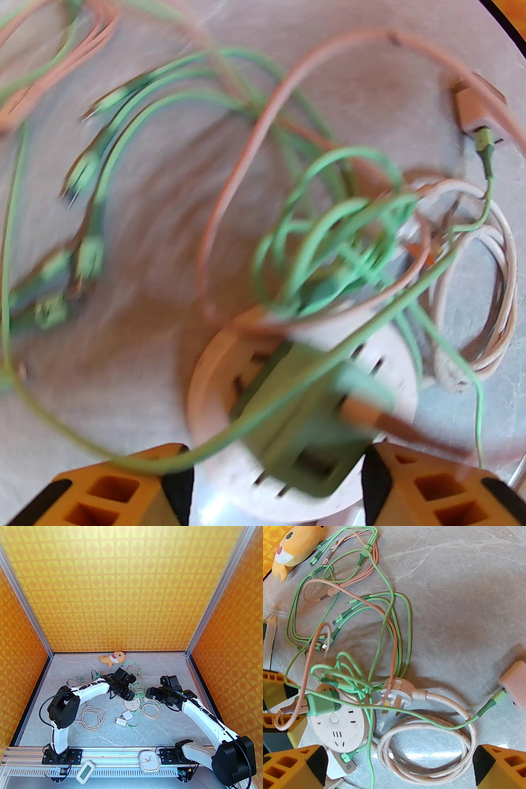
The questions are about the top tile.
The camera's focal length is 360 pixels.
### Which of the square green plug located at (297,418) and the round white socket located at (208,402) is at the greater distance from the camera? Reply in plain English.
Comparing how far the square green plug located at (297,418) and the round white socket located at (208,402) are from the camera, the farther is the round white socket.

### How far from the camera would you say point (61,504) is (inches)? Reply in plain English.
The z-distance from the camera to point (61,504) is 1.9 in.

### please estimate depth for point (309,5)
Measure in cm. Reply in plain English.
From the lens, point (309,5) is about 18.1 cm away.

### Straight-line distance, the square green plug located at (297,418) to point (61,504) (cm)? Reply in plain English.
The actual distance between the square green plug located at (297,418) and point (61,504) is close to 6.1 cm.

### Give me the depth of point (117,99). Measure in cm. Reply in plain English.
The z-distance from the camera to point (117,99) is 14.3 cm.

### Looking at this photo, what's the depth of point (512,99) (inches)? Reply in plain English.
Looking through the camera, point (512,99) is about 9.6 in away.

